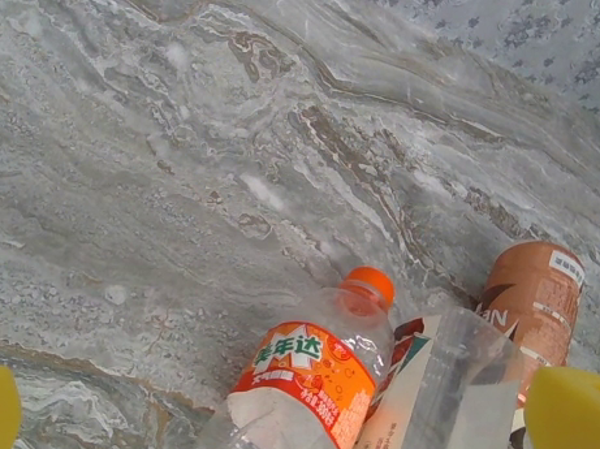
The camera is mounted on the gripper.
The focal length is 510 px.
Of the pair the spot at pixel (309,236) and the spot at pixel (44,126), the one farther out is the spot at pixel (309,236).
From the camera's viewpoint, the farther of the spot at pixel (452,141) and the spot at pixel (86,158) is the spot at pixel (452,141).
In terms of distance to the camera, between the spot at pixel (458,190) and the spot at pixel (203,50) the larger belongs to the spot at pixel (458,190).
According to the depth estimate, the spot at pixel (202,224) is 29.0cm from the camera.
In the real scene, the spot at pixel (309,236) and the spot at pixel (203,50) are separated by 15.0cm, point to point.
